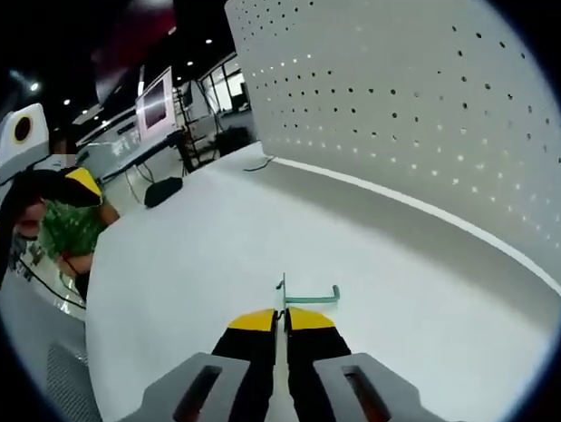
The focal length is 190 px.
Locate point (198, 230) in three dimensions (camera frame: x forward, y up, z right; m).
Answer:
(0.238, -0.025, -0.110)

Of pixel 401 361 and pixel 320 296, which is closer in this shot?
pixel 401 361

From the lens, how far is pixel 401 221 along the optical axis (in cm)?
17.5

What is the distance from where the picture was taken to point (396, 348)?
3.29 inches

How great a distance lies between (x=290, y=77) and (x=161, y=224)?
30.3cm

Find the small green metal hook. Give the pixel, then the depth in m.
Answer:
(307, 299), 0.133 m

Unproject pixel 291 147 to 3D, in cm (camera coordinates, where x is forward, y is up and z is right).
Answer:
(31.7, 10.9, 1.9)

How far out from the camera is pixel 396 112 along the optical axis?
15.3cm

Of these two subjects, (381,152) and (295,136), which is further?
(295,136)

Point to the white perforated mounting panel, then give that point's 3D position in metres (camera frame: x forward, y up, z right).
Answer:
(415, 113), at (0.136, 0.098, 0.133)

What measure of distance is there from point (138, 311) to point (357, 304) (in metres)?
0.211

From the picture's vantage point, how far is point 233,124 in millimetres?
2437

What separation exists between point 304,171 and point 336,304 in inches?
9.15

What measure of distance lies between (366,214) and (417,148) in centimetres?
9.5

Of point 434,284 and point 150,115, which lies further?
point 150,115

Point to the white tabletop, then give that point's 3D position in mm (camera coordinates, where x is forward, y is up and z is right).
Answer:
(188, 267), at (184, -60, -100)

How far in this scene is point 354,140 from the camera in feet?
0.705

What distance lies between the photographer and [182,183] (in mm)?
382

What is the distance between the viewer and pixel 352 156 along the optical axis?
0.232 m

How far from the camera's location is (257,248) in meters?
0.190
